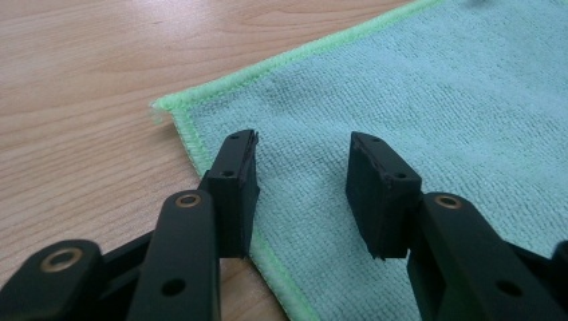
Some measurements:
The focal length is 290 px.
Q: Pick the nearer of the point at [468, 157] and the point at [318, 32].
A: point at [468, 157]
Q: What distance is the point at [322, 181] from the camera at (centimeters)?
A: 10.0
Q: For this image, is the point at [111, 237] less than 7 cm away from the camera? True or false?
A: False.
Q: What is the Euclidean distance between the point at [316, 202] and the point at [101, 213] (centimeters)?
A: 7.4
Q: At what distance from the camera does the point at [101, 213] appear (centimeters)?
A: 10.0
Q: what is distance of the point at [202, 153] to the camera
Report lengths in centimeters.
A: 10.1
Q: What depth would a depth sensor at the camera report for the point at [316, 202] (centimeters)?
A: 9.6
